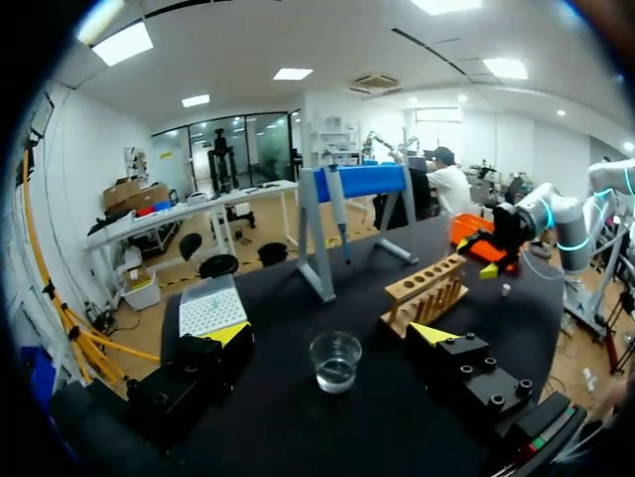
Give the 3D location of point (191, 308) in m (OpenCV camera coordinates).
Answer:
(-0.261, 0.114, 0.332)

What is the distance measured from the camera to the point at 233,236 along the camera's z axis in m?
2.802

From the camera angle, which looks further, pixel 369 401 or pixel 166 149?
pixel 166 149

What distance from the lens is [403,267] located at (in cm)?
55.9

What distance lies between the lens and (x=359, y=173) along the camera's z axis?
1.457 ft

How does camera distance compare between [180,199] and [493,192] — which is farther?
[180,199]

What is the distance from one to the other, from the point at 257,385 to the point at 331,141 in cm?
507.5

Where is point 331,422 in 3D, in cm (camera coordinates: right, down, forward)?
(0.5, 23.9, 21.7)

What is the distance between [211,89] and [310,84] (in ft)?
6.808

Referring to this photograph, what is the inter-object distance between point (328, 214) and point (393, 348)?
315.7cm

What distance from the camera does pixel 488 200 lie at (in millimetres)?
2398

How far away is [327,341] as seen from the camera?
272mm

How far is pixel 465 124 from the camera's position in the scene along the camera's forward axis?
12.712 feet

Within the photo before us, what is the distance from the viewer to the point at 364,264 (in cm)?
58.5

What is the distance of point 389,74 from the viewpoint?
2761 millimetres

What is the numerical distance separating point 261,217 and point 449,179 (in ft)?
9.525

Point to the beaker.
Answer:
[336,361]

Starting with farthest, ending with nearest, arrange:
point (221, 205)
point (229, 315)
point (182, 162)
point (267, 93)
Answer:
point (182, 162)
point (267, 93)
point (221, 205)
point (229, 315)
